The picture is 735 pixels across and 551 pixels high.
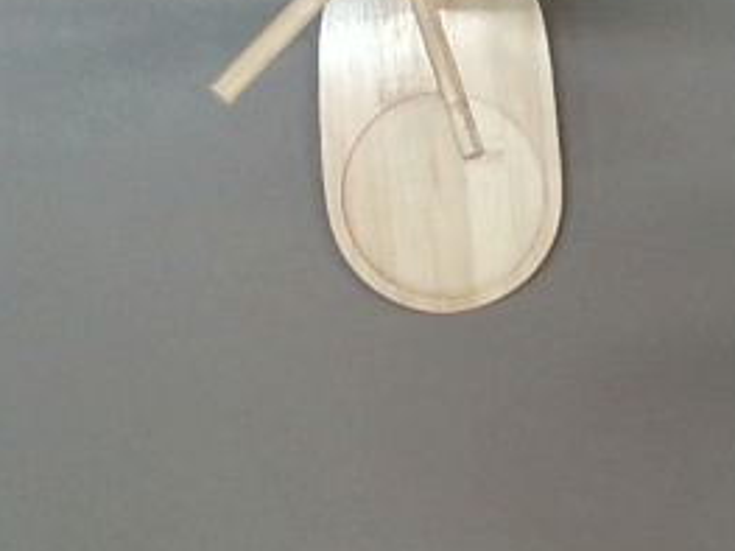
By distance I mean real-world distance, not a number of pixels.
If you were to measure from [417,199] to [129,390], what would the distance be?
211 millimetres

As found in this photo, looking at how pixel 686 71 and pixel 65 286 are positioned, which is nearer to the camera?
pixel 686 71

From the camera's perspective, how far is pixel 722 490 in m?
0.638

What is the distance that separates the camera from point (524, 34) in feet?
1.973

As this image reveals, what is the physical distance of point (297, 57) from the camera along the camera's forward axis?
24.71 inches

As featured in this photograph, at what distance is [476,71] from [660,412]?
22.9cm

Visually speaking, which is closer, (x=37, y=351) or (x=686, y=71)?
(x=686, y=71)

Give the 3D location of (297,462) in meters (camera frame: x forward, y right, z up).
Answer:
(0.663, -0.040, -0.112)

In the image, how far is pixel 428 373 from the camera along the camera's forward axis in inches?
25.46

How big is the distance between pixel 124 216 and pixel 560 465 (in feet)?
0.976

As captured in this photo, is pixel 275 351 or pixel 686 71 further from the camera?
pixel 275 351

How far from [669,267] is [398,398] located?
17.8cm

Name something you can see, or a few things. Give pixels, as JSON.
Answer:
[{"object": "rack", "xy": [440, 90]}]

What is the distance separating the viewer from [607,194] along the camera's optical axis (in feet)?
2.033

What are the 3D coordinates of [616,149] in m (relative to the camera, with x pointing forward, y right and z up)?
(0.615, 0.144, 0.073)

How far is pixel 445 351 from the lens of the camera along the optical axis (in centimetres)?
64.4

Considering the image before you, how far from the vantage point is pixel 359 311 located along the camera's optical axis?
25.43 inches

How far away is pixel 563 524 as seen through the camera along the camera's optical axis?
25.64 inches
